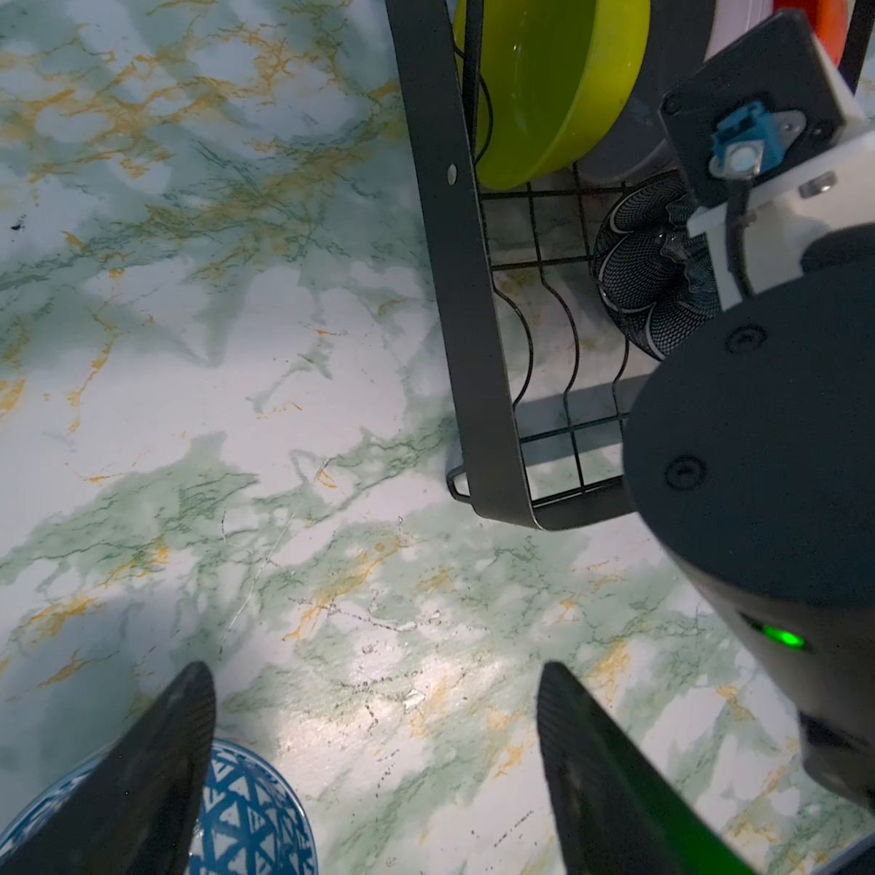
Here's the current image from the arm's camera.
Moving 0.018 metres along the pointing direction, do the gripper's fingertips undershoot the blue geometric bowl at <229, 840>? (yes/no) yes
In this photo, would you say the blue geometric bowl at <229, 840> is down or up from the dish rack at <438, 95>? down
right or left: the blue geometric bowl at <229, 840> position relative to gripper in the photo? left
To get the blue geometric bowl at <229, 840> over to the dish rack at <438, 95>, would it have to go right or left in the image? right
